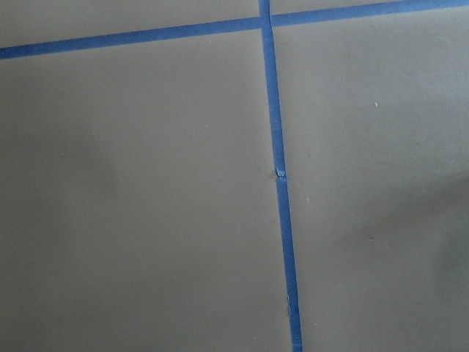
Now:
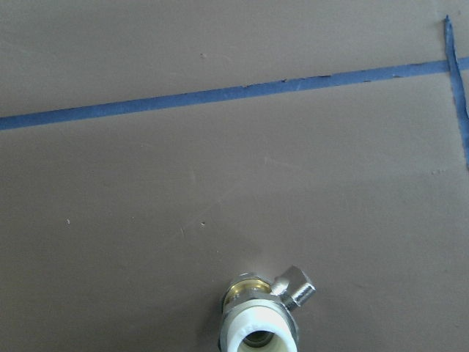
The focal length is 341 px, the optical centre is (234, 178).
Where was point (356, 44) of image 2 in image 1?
out of view
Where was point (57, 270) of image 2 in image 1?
[365, 144]
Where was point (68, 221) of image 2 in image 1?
[375, 104]
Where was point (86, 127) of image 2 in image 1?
[394, 22]
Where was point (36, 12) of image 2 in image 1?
out of view
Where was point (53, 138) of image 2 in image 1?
[365, 30]
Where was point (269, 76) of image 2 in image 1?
out of view
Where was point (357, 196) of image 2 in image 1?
out of view
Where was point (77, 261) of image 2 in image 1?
[381, 137]
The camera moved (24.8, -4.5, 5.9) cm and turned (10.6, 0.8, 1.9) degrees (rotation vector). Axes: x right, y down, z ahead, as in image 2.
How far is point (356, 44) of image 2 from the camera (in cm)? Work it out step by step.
Same point in image 1: out of view, so can't triangulate
Depth ≈ 27.0 cm
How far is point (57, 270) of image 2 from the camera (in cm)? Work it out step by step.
Same point in image 1: (365, 144)
Lens distortion: small
Without the rotation = (365, 144) rotated by (-10.6, -0.8, -1.9) degrees = (359, 203)
Disparity in x = 359 - 57 = 302 px
Pixels from centre = 359 - 234 = 125 px
Depth = (focal length × move right - pixels from centre × move ahead) / disparity = (341 × 24.8 - 125 × 5.9) / 302 = (8456.8 - 737.5) / 302 = 7719.3 / 302 = 25.6 cm
